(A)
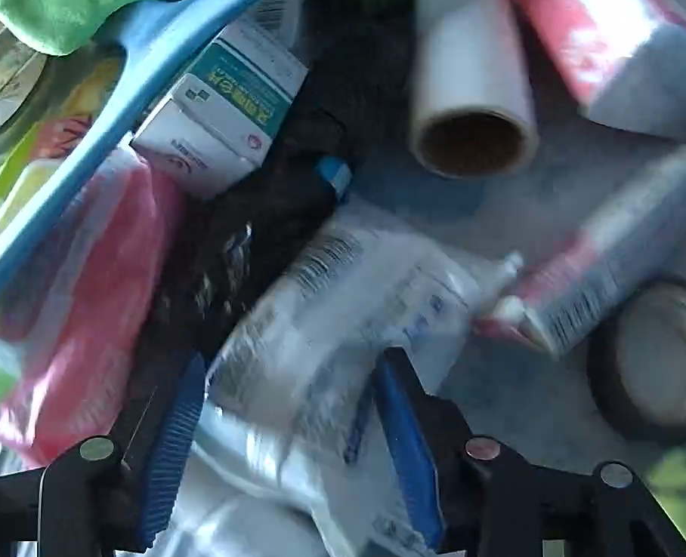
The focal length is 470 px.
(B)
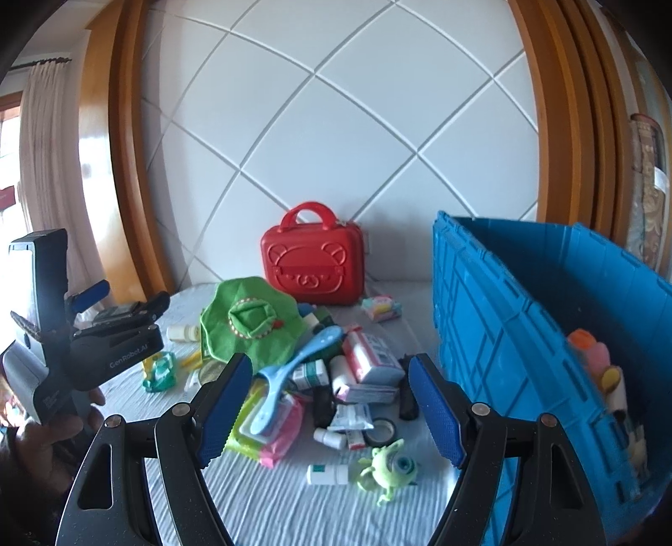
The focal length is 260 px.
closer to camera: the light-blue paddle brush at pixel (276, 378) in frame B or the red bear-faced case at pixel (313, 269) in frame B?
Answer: the light-blue paddle brush
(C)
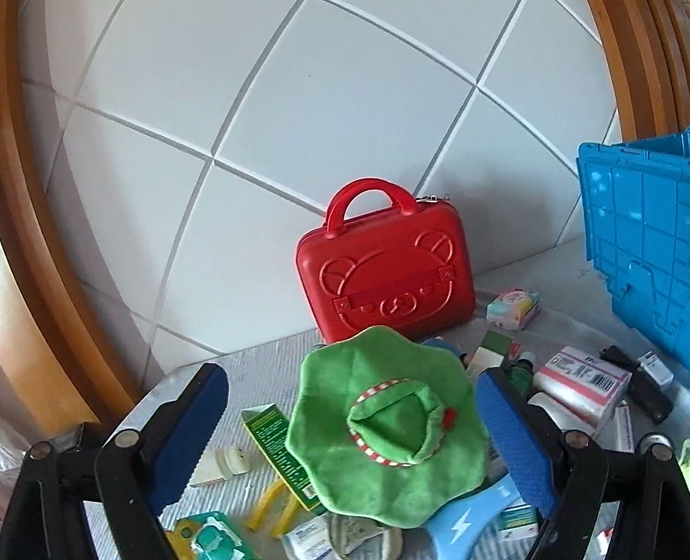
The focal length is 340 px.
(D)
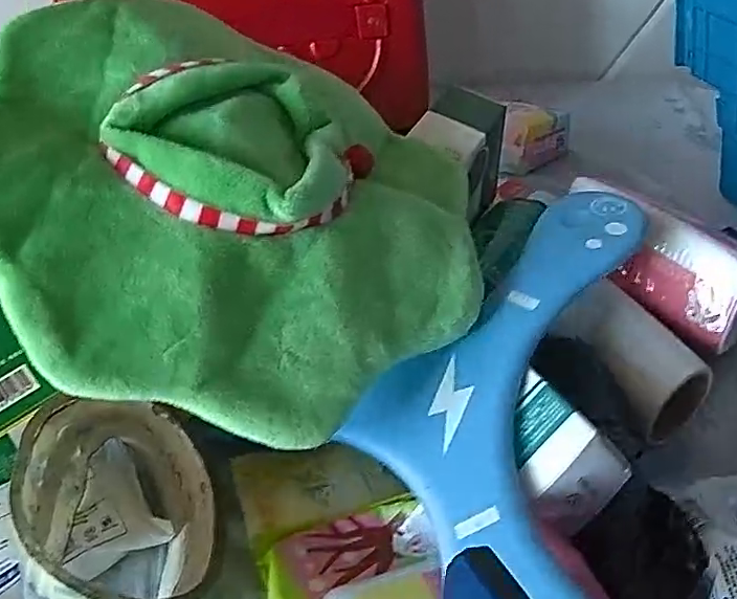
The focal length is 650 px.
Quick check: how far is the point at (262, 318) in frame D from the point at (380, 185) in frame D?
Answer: 3 inches
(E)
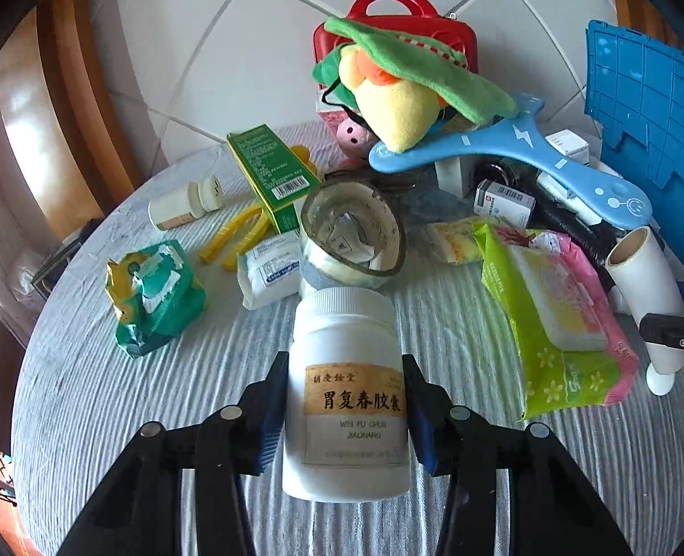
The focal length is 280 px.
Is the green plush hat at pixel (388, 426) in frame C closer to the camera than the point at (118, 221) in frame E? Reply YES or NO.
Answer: YES
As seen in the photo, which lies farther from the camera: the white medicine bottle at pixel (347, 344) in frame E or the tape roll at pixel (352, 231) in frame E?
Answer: the tape roll
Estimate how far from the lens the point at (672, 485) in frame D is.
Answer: 10 inches
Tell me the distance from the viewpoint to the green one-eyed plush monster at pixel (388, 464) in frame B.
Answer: 11 inches
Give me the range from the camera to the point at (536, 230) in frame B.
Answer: 17 inches
